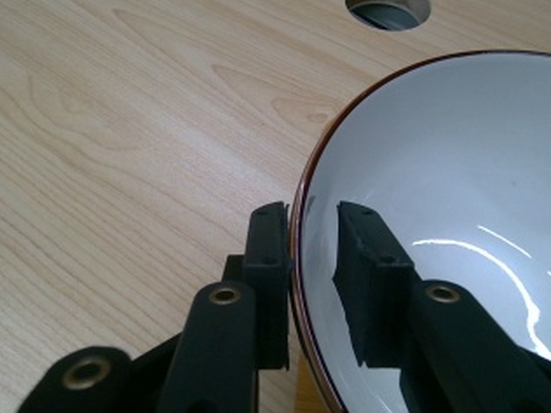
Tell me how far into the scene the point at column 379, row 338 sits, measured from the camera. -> 7.3 centimetres
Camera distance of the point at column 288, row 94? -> 18.5 centimetres
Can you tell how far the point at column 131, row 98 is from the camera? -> 18.5 centimetres
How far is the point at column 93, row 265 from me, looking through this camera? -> 14.5 centimetres
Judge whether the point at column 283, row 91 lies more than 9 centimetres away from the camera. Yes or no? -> yes
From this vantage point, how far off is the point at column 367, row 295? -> 7.1 centimetres
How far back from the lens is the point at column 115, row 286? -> 14.1 centimetres
